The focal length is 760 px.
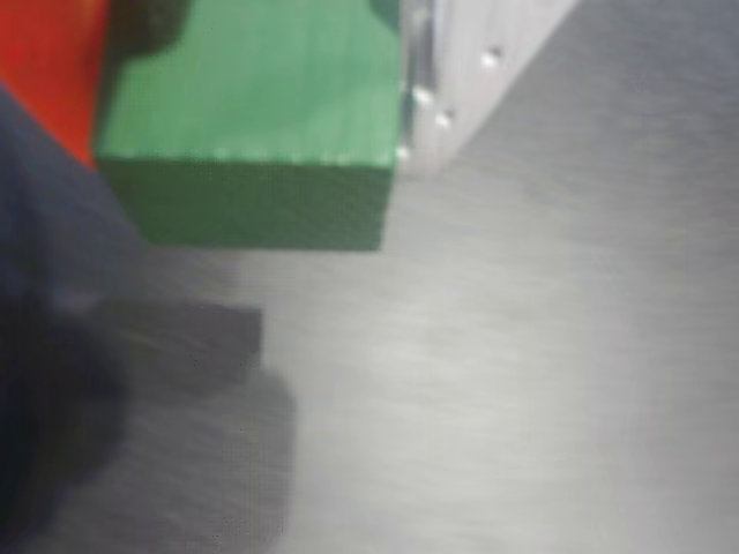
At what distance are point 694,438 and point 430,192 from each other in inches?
2.21

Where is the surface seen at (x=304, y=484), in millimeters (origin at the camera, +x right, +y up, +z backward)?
(-12, -29, -102)

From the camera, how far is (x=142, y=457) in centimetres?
9.9

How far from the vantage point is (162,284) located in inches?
4.18

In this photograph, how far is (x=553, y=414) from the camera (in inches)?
4.39

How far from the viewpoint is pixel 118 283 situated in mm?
106

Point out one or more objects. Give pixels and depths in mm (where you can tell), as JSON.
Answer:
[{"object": "green cube", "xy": [254, 127]}, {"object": "bench", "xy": [531, 381], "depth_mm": 112}]

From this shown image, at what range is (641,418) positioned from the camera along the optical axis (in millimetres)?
114

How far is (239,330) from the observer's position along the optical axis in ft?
0.345

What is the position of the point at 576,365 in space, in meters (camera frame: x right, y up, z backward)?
(0.028, -0.014, -0.114)

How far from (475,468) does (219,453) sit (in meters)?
0.036

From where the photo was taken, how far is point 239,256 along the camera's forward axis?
0.108 metres

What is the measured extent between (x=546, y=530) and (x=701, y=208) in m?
0.061

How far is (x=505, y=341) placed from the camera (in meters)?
0.113
